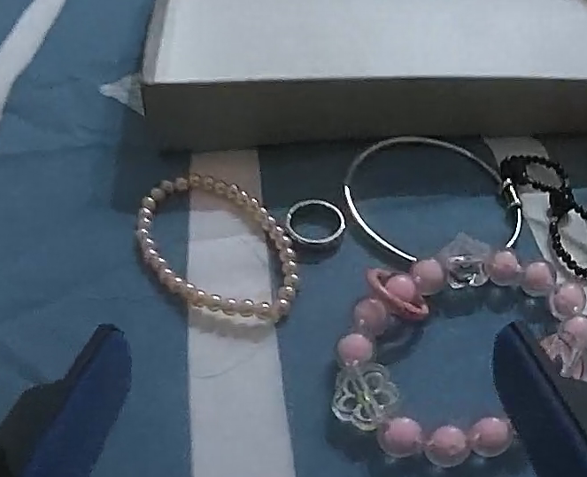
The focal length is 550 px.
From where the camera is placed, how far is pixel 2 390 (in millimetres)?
149

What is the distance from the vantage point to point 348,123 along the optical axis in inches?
8.56

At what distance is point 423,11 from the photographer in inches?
12.53

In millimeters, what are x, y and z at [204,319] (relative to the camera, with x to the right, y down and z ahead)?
(-28, 26, 171)

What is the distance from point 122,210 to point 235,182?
0.046m

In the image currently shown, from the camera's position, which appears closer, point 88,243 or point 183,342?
point 183,342

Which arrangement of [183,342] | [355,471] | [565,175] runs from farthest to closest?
[565,175] → [183,342] → [355,471]

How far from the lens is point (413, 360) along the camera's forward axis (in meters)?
0.162

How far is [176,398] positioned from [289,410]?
0.108 feet

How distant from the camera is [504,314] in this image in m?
0.172

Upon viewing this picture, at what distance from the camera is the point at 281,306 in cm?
17.0

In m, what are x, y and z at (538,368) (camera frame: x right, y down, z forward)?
(0.044, 0.024, 0.089)

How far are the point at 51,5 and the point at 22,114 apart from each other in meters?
0.134

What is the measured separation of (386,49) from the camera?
0.930 ft

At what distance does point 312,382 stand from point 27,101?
0.201m

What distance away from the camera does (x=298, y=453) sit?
14.2 cm

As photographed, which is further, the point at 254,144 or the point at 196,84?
the point at 254,144
